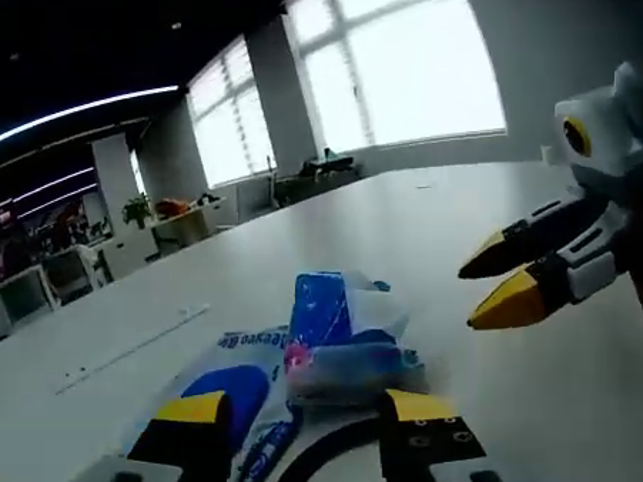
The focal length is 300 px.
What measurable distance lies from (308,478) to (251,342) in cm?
16.1

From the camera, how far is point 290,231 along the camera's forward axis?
844mm

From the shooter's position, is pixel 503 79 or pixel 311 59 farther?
pixel 311 59

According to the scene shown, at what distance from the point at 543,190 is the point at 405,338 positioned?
2.790 ft

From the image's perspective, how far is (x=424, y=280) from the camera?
1.315 feet

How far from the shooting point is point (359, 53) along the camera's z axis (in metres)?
2.361

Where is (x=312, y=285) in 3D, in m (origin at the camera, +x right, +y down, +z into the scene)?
(-0.008, 0.040, 0.264)

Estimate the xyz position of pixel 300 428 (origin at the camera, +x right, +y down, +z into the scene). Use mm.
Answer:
(-16, 142, 196)

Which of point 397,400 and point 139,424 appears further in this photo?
point 139,424

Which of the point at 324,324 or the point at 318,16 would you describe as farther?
the point at 318,16

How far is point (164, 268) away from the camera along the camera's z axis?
72.9 cm

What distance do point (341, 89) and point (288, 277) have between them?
2664mm

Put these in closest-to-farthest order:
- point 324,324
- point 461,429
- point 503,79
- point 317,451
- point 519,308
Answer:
point 461,429
point 519,308
point 317,451
point 324,324
point 503,79

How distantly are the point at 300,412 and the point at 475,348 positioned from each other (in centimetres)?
16.8

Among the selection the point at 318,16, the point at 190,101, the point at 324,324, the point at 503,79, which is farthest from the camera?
the point at 190,101

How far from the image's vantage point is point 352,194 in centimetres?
129.8

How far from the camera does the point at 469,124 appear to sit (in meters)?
1.860

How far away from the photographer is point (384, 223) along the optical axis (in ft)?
2.431

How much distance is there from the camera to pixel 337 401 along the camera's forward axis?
196mm

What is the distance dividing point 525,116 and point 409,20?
1.209m

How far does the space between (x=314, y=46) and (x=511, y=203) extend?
9.357ft

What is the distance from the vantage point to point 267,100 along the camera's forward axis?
132.60 inches

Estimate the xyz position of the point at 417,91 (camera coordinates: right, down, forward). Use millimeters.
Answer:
(761, -1188, 2100)
